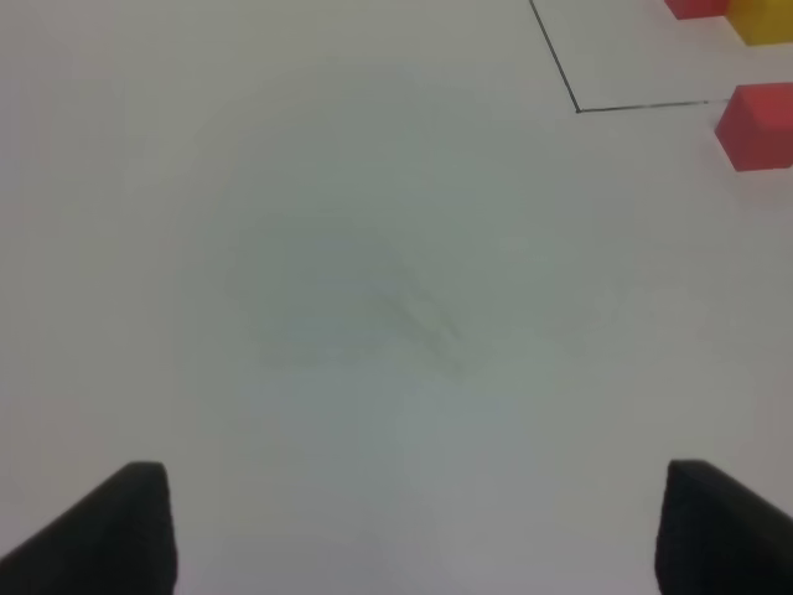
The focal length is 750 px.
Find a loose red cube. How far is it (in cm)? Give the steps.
Location: (756, 123)
Edge pixels: (753, 84), (753, 170)
Apparent span = 170 - 84 = 86 px
Real span ≈ 5.7 cm
Distance = focal length · real span / apparent span = 750 · 5.7 / 86 = 49.7 cm
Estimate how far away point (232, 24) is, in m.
0.56
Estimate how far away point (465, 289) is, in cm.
43.6
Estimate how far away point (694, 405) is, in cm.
40.5
